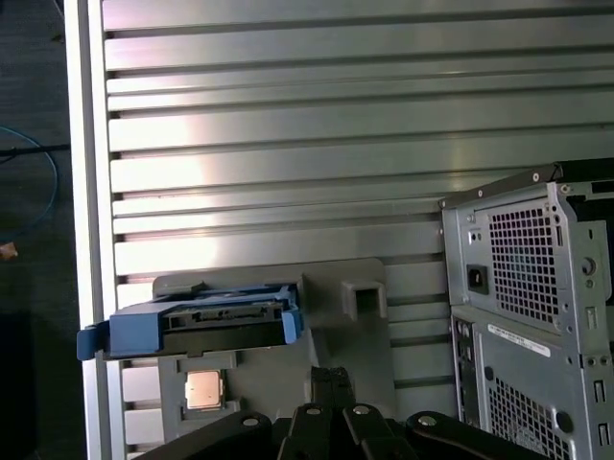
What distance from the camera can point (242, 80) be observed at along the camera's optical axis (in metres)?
0.367

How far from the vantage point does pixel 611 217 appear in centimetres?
20.1

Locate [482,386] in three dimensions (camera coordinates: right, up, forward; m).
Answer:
(0.140, -0.123, 0.302)

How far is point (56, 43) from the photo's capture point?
118.2 cm

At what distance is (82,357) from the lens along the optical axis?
0.631 ft

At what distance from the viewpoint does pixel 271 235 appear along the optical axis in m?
0.362

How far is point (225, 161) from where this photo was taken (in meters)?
0.364

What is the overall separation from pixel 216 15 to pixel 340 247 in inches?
10.09

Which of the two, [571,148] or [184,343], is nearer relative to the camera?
[184,343]

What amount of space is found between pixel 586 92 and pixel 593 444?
0.340 meters

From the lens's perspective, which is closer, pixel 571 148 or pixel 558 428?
pixel 558 428

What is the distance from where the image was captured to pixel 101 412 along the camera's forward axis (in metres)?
0.351

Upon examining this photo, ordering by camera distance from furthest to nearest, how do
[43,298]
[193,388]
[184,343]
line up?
1. [43,298]
2. [193,388]
3. [184,343]

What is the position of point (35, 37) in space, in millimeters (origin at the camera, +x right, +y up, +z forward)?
(-857, 619, 1182)

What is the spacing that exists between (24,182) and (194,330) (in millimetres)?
1261

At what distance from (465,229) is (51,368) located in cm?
126.3

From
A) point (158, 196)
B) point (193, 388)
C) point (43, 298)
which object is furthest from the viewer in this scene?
point (43, 298)

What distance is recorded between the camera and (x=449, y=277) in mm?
357

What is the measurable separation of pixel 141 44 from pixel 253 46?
0.358 ft

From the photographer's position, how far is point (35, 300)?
1132 millimetres

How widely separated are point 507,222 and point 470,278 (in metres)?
0.076

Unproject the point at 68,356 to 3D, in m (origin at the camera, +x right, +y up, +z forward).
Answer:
(-0.715, -0.365, 1.124)
